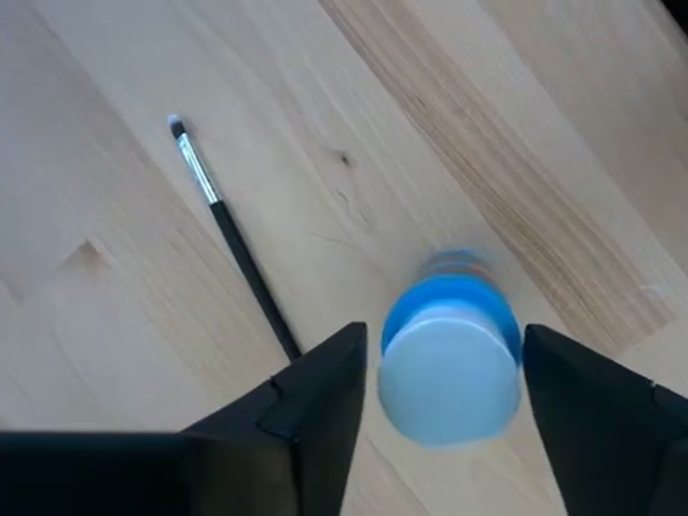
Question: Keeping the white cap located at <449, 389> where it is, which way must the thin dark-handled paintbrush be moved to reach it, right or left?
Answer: right

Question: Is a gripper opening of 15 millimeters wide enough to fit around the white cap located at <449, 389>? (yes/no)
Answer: no

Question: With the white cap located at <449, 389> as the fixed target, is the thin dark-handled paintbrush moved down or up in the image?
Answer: down

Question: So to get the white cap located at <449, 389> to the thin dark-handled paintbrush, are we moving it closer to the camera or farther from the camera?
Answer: farther

